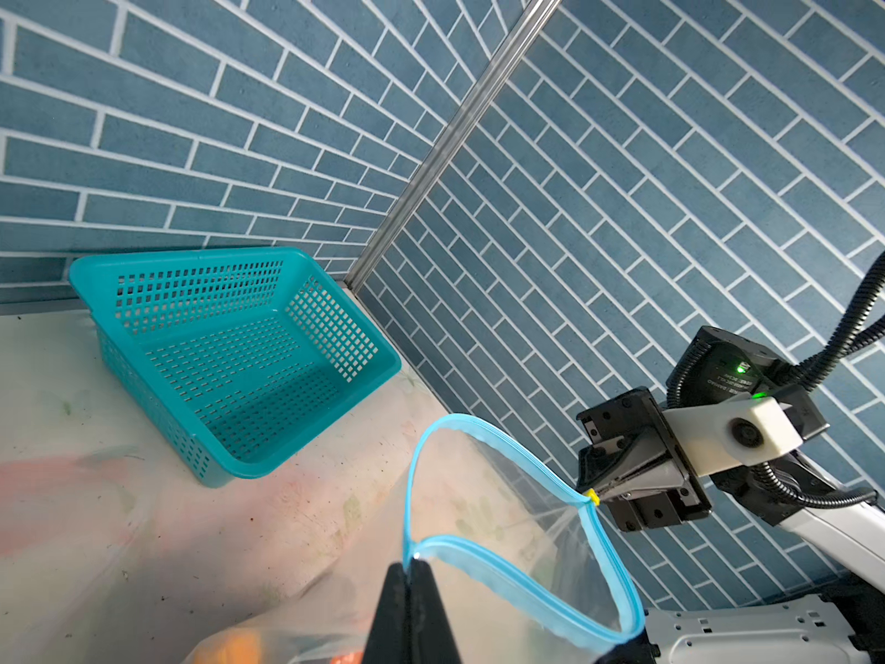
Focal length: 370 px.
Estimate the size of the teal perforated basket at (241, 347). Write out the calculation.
Physical size ~ 26.2 cm
Opposite edges: (166, 251), (314, 436)
Apparent size = sqrt((314 - 166)**2 + (436 - 251)**2) = 237 px
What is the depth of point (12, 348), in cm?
36.7
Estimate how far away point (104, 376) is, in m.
0.405
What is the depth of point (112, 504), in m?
0.340
